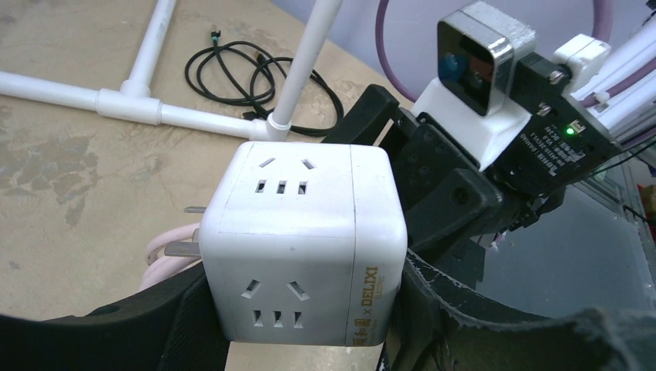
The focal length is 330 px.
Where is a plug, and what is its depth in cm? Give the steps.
Pixel: (304, 235)
Opposite edges: (198, 239), (406, 248)
Span in the image = √((406 - 198)² + (248 - 239)²) = 208 px
Physical span ≈ 5.6 cm
Distance from the camera = focal length · physical span / span in the image = 330 · 5.6 / 208 = 8.9 cm
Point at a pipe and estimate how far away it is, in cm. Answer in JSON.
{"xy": [135, 85], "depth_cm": 41.7}
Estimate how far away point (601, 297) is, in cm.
61.0
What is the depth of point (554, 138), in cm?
18.6
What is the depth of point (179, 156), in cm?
42.6
